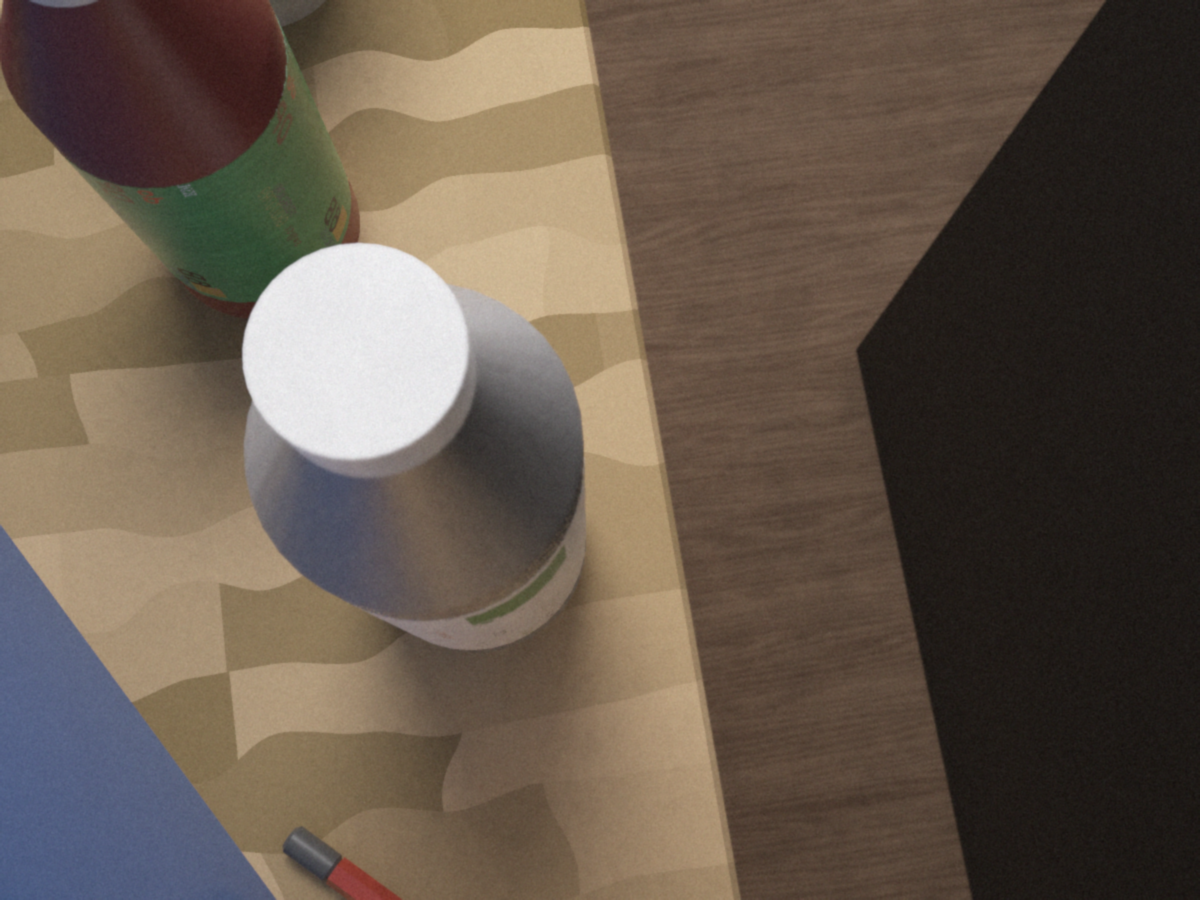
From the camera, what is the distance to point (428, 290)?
16.7cm

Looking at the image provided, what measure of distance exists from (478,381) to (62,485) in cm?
21.1

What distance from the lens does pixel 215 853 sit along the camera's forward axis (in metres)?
0.310

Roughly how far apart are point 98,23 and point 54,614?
0.549 feet

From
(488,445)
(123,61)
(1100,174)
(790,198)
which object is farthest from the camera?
(790,198)

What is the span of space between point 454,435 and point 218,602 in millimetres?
186

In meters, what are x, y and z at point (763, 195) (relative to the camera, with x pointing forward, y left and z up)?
(1.322, -0.175, 0.272)

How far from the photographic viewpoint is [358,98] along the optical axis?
376 millimetres

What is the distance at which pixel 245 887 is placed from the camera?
1.024 feet

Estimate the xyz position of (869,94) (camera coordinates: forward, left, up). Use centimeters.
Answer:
(134.8, -29.3, 38.7)

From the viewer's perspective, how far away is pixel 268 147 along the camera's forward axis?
11.06 inches

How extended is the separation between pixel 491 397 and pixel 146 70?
0.366 ft

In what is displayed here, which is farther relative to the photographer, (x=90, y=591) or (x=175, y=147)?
(x=90, y=591)

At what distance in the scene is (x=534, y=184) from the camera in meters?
0.371

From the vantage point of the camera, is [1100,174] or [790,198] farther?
[790,198]

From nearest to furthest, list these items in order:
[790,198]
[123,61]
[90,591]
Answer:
[123,61] < [90,591] < [790,198]

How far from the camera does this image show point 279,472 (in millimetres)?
199

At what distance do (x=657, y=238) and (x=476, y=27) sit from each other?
0.939 m

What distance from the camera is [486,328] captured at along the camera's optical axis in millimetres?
203

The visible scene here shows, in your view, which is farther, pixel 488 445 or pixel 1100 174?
pixel 1100 174

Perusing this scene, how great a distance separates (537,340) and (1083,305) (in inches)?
23.97

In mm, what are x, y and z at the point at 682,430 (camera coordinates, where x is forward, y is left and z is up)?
(1266, -84, 20)

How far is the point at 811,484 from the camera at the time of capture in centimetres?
125.5
